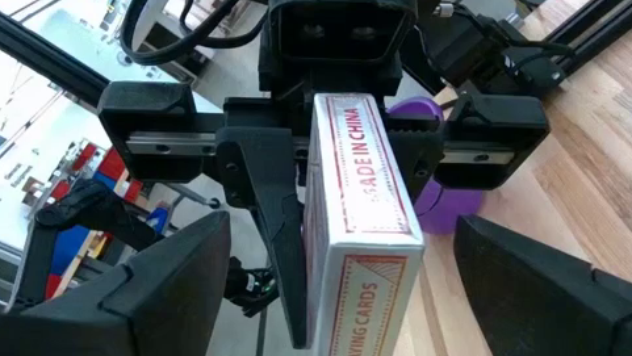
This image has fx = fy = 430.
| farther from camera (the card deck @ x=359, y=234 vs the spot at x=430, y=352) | The spot at x=430, y=352 |
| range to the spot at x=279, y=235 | 153 mm |
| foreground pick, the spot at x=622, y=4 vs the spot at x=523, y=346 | The spot at x=523, y=346 |
